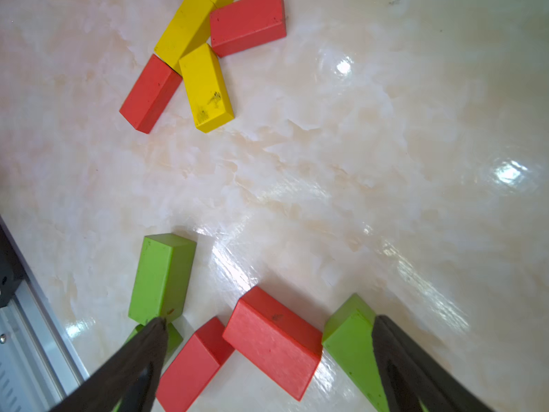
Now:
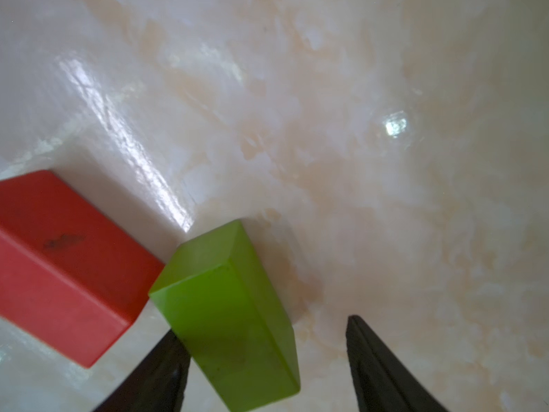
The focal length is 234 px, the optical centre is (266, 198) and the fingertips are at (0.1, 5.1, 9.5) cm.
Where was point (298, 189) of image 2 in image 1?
[392, 261]
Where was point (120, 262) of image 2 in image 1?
[301, 329]
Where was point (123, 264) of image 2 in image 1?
[302, 330]
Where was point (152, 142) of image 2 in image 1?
[301, 257]
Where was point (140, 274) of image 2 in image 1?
[312, 335]
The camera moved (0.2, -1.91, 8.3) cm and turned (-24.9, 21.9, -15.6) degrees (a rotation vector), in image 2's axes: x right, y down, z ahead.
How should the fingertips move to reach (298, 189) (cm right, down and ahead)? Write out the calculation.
Same point in image 1: (392, 261)
Lens distortion: small, but non-square pixels can throw off triangulation
Estimated depth ~ 9.8 cm
Right of the camera = (x - centre x) * depth / focal length = (298 - 266) * 9.8 / 234 = 1.3 cm
Down from the camera = (y - centre y) * depth / focal length = (189 - 198) * 9.8 / 234 = -0.4 cm
Offset = (right, down, depth) - fingertips = (1.3, -0.4, 9.8) - (0.1, 5.1, 9.5) = (1.2, -5.5, 0.3) cm
Would closing now pinch that exact spot? no
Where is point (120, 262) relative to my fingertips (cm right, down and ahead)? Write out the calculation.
Same point in image 1: (301, 329)
Lens distortion: small
Corrected for the turn = (301, 329) rotated by (24.9, -21.9, 15.6) degrees = (191, 211)
Disparity in x = 191 - 120 = 71 px
Pixels from centre = 191 - 266 = -75 px
Depth = (focal length * move right - pixels from centre * move ahead) / disparity = (234 * 0.2 - (-75) * 8.3) / 71 = (46.8 - (-622.5)) / 71 = 669.3 / 71 = 9.4 cm
Right of the camera ~ -5.9 cm
Down from the camera ~ 2.4 cm
Offset = (right, down, depth) - fingertips = (-5.9, 2.4, 9.4) - (0.1, 5.1, 9.5) = (-6.0, -2.7, -0.1) cm
Would closing now pinch that exact spot? no
